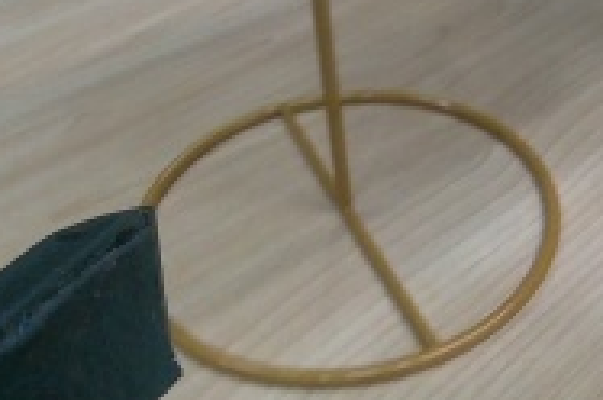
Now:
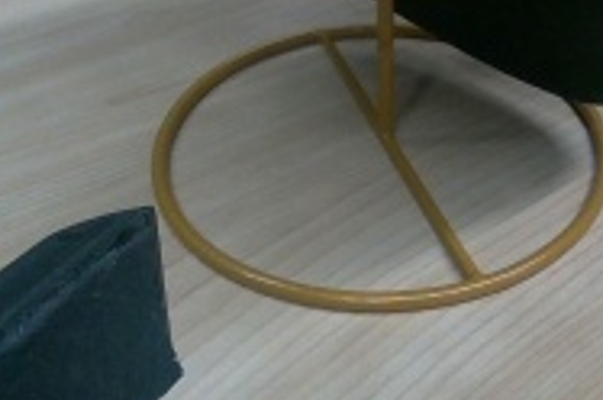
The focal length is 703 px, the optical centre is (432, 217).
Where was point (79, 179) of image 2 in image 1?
hidden
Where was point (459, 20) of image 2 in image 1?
moved
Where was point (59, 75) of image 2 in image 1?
[5, 191]
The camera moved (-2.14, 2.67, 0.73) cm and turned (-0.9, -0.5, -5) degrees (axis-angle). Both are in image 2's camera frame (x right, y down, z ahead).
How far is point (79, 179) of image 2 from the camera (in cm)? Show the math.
Match in image 1: hidden, so can't triangulate
Estimated depth ~ 23.5 cm
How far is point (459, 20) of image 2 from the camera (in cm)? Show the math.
Match in image 1: it moved, so can't triangulate
Estimated depth ~ 23.2 cm
